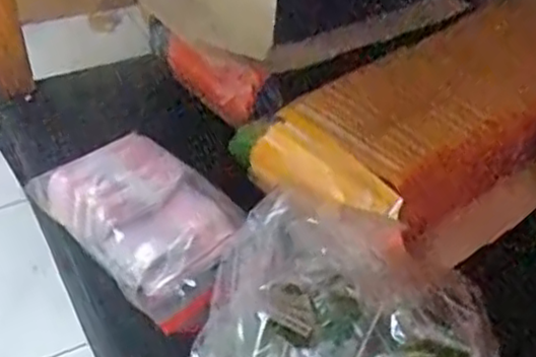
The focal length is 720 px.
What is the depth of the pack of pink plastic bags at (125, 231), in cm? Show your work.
Edge pixels: (44, 173), (199, 329)
Physical span ≈ 24.7 cm
Apparent span = sqrt((199 - 44)^2 + (329 - 173)^2) = 220 px
Distance from the camera = focal length * physical span / apparent span = 720 * 24.7 / 220 = 80.8 cm
